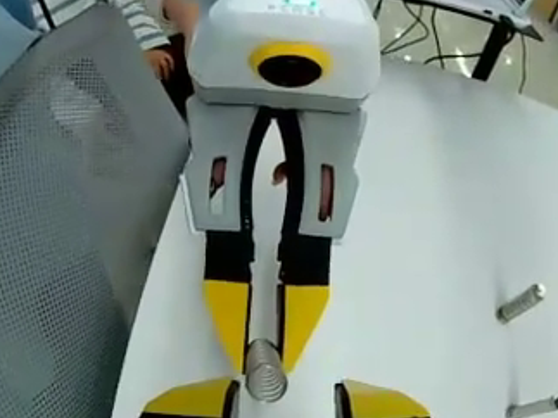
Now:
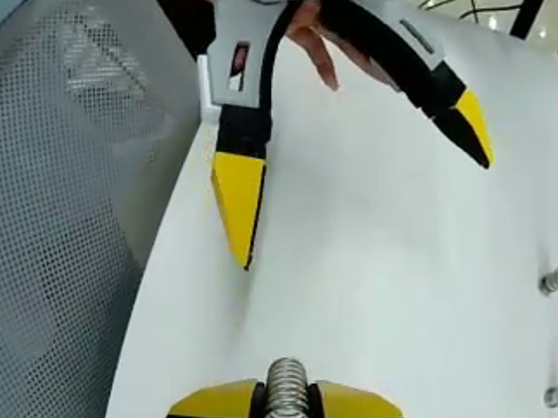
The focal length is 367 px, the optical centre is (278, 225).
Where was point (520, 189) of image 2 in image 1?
[478, 228]
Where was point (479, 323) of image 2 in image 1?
[441, 352]
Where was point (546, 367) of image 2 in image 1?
[506, 386]
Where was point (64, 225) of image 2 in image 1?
[62, 269]
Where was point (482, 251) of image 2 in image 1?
[443, 287]
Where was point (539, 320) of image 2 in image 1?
[497, 345]
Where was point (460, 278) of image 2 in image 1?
[423, 313]
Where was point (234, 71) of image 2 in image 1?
moved
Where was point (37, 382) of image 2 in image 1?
[38, 415]
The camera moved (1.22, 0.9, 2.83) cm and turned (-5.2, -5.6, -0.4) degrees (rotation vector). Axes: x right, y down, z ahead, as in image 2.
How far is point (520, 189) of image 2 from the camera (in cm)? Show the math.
Same point in image 1: (478, 228)
Lens distortion: too large to triangulate
Depth ≈ 28.0 cm
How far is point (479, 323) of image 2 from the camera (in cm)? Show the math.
Same point in image 1: (441, 352)
Lens distortion: too large to triangulate
Depth ≈ 22.5 cm
